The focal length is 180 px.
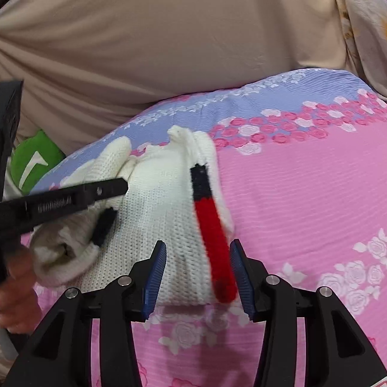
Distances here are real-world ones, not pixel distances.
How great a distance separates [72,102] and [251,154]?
0.680 m

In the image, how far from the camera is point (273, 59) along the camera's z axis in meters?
0.405

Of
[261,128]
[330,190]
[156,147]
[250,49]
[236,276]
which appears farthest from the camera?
[250,49]

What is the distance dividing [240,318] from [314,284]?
0.219ft

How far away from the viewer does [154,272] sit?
8.8 cm

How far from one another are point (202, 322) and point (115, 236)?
121 mm

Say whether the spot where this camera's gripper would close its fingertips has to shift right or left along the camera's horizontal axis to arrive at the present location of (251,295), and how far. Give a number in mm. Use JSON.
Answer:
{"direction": "right", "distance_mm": 21}

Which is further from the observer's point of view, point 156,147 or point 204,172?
point 156,147

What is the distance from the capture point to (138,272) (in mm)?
85

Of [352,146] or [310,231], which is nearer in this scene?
[310,231]

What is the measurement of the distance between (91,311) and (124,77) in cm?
60.9

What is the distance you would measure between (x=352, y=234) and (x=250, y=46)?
531mm

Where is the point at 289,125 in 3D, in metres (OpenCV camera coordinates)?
(0.166, -0.121, 0.276)

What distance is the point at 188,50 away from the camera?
409mm

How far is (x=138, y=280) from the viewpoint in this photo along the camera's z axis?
7.9 cm

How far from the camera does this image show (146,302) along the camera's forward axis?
66 millimetres

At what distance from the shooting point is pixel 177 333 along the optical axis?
0.126 m

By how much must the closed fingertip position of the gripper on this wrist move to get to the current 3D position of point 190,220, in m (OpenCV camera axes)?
(-0.007, -0.018, 0.030)

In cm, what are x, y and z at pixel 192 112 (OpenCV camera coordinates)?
(-0.3, -20.7, 43.8)

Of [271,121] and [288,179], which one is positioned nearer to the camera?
[288,179]

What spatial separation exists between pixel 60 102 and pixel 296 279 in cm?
84.6

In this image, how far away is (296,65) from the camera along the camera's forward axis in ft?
1.263

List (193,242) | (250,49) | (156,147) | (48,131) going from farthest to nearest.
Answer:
(48,131)
(250,49)
(156,147)
(193,242)

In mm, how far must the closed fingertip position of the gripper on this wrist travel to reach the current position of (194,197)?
54

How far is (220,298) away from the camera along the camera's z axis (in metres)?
0.120

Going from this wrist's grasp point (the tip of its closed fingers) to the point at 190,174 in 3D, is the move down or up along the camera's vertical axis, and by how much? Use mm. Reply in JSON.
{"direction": "up", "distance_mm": 61}

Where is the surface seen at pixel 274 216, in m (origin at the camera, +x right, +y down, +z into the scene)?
(0.082, 0.022, 0.173)
